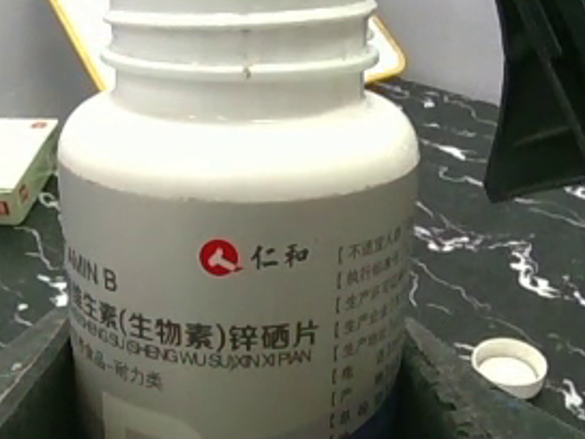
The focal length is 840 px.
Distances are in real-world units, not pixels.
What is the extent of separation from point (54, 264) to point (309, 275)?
502 mm

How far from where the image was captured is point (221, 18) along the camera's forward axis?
98mm

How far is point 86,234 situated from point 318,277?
30 millimetres

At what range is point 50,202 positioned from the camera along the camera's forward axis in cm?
64.9

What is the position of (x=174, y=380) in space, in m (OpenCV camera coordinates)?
(-0.015, 0.021, 0.107)

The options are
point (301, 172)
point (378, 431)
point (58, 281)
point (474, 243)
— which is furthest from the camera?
point (474, 243)

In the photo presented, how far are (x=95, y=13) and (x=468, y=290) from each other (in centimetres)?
39.9

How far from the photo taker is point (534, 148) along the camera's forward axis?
1.241ft

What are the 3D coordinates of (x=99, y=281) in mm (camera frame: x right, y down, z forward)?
(-25, 8, 108)

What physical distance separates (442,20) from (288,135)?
79.9cm

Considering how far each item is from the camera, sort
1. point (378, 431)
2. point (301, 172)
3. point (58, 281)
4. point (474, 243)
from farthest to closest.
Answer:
point (474, 243) → point (58, 281) → point (378, 431) → point (301, 172)

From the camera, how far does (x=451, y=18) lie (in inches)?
33.60

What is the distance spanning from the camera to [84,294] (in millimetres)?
112

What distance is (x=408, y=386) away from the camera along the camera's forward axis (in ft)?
0.394

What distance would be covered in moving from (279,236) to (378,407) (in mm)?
34

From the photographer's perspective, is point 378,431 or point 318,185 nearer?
point 318,185

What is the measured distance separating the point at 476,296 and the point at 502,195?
0.151m

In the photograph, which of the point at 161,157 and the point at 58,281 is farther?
the point at 58,281

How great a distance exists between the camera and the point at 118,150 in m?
0.102

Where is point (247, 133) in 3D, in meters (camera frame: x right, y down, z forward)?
(-0.005, -0.010, 0.101)

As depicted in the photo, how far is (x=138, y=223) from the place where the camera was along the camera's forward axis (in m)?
0.101

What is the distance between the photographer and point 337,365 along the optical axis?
0.110 m
